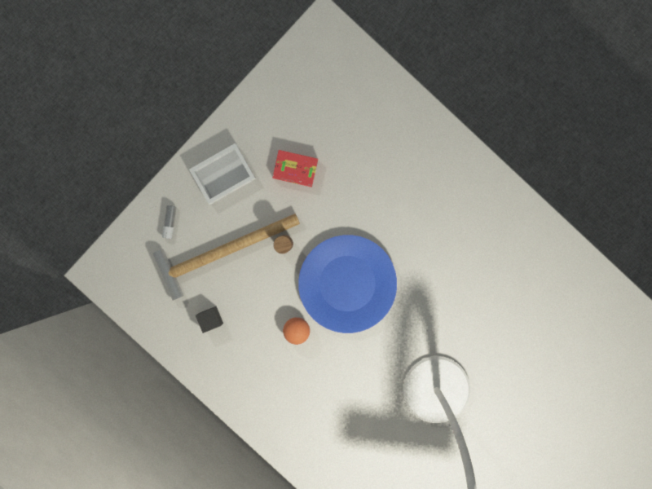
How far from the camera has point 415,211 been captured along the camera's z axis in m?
1.494

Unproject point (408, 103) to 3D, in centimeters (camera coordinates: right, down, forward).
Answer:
(17.8, -30.2, 148.6)

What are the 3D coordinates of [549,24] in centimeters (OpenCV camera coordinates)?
(70.9, -69.9, 218.9)

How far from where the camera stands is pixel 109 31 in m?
2.197

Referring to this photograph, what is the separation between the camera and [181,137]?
86.88 inches

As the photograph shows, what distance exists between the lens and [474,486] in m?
1.086

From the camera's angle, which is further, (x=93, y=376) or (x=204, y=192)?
(x=93, y=376)

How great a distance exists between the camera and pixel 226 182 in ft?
4.890

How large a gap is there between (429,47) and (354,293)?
1.045 meters

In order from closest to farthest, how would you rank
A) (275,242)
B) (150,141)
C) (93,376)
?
(275,242)
(93,376)
(150,141)

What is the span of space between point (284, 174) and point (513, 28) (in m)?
1.132

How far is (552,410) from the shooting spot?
1.507 meters

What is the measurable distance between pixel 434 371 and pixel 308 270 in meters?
0.347

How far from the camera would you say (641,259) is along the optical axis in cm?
221.3

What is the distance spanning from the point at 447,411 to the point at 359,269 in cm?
35.5

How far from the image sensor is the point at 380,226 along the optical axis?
58.86 inches

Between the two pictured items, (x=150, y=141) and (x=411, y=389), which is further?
(x=150, y=141)
